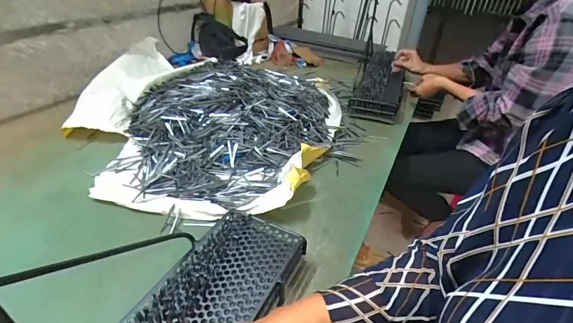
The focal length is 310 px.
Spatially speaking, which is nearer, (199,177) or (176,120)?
(199,177)

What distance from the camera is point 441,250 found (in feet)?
1.06

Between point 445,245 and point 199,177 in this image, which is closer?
point 445,245

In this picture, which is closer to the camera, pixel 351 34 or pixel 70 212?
pixel 70 212

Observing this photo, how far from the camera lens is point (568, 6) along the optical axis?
702 mm

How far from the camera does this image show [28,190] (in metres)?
0.68

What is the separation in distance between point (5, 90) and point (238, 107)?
2.912 feet

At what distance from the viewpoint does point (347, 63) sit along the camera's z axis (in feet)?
5.08

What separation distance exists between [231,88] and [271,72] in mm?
325

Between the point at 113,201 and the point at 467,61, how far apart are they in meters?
1.20

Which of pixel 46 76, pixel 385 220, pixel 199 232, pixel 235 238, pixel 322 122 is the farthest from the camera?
pixel 385 220

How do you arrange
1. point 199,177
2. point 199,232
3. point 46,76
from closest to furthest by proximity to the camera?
point 199,232 < point 199,177 < point 46,76

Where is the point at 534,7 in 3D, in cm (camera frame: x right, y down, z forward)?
(63.7, -39.6, 79.1)

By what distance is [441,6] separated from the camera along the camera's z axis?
2.28m

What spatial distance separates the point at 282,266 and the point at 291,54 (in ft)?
4.23

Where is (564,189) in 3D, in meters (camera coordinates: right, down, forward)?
(0.188, 0.019, 0.208)

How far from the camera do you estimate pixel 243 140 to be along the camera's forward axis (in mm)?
812

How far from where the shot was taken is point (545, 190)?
0.22 metres

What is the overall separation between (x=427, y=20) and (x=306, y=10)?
3.210 ft

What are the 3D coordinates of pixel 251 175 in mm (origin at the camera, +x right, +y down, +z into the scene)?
(-80, 31, 703)

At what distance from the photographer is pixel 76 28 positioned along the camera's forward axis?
1.22 meters

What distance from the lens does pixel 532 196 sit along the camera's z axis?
23.0 cm

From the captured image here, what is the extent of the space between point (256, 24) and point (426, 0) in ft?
5.64
